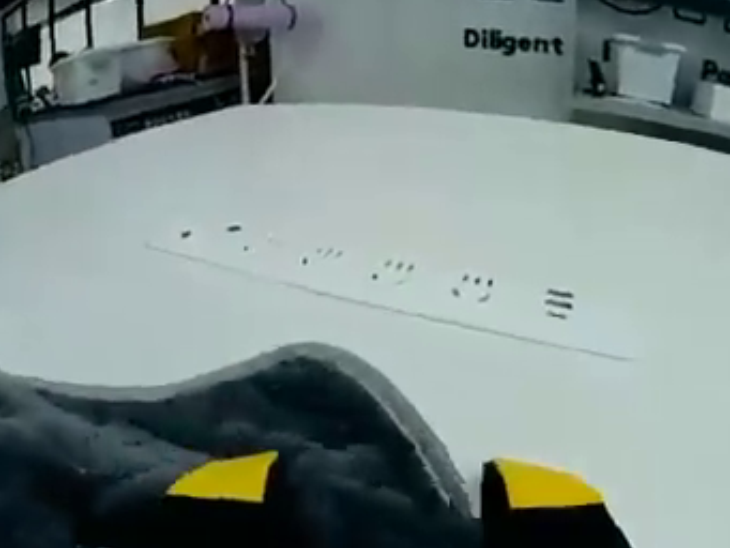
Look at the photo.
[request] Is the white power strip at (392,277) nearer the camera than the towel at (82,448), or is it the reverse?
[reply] The towel.
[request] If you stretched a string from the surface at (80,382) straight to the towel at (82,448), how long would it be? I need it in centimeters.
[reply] 6.1 cm.
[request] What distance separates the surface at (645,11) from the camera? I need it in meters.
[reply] 1.654 m.
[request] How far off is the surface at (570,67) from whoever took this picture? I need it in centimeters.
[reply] 197.5 cm.
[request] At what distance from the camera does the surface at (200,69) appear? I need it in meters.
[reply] 2.297 m.
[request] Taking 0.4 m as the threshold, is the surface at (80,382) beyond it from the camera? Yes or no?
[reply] No.
